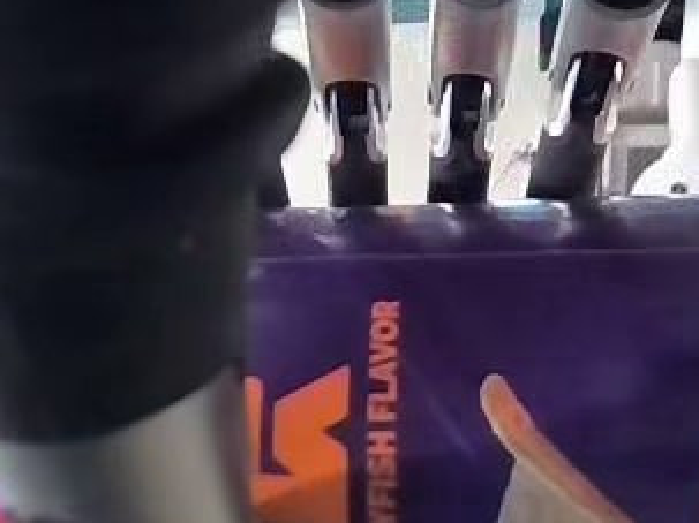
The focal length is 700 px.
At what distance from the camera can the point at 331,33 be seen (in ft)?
0.445

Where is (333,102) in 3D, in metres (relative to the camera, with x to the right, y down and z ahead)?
(-0.003, -0.034, 0.149)

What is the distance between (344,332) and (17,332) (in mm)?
49

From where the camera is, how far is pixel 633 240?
0.097m

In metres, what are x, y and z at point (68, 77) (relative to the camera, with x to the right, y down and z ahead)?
(-0.018, -0.012, 0.044)

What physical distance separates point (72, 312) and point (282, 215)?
6.5 cm

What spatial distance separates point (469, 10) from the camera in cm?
13.6

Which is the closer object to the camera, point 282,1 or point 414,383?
point 282,1

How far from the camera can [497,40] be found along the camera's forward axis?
14.2cm

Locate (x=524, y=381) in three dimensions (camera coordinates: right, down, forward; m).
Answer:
(0.023, 0.016, 0.090)

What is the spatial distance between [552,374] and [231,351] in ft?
0.149

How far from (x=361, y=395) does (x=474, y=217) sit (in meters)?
0.035

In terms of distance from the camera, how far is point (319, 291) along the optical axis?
0.324 ft

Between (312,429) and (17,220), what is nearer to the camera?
(17,220)

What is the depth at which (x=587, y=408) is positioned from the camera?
0.088 m

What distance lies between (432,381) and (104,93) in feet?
0.194

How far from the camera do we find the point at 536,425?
0.289 feet

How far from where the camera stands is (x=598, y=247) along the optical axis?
0.096 metres

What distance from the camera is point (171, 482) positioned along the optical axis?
0.210ft

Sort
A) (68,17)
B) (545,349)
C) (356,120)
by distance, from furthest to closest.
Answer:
(356,120) > (545,349) > (68,17)

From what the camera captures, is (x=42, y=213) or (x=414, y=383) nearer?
(x=42, y=213)

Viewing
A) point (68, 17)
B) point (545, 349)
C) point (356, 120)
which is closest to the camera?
point (68, 17)
